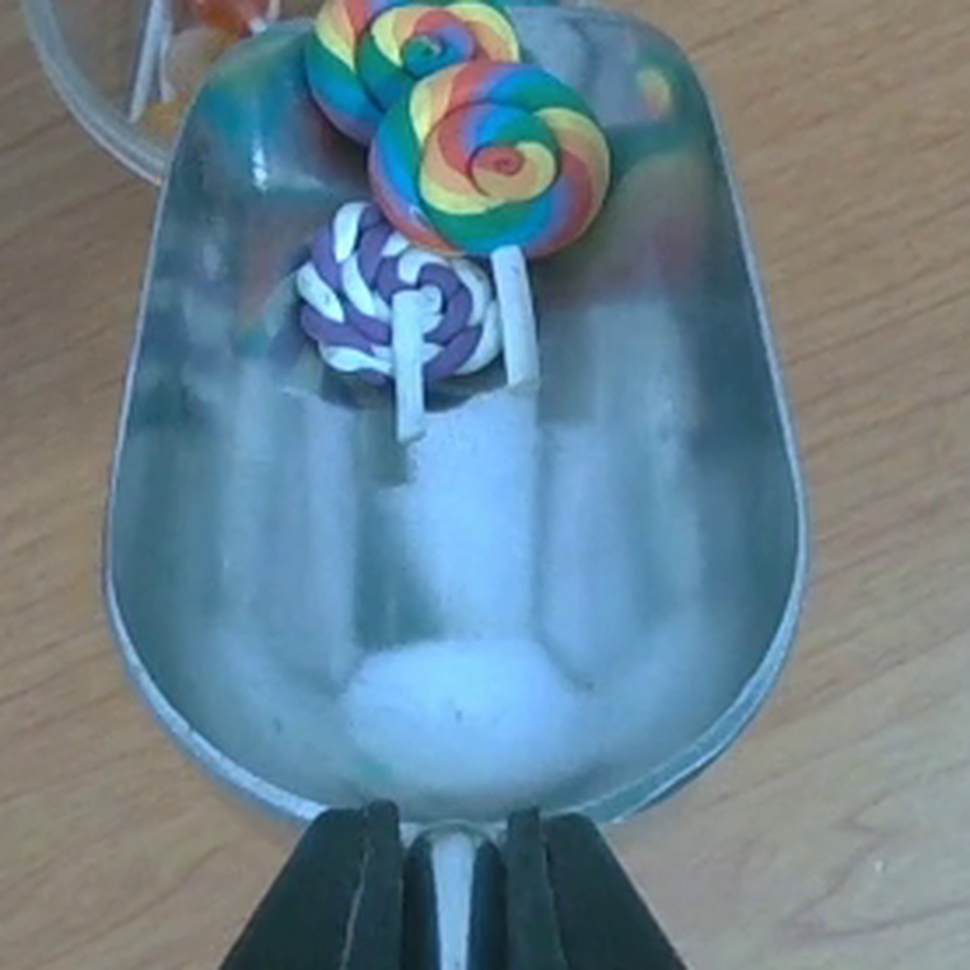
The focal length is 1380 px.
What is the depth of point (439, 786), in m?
0.110
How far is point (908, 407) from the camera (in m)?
0.243
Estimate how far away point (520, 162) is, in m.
0.142
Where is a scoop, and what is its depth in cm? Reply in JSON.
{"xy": [527, 607], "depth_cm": 12.1}
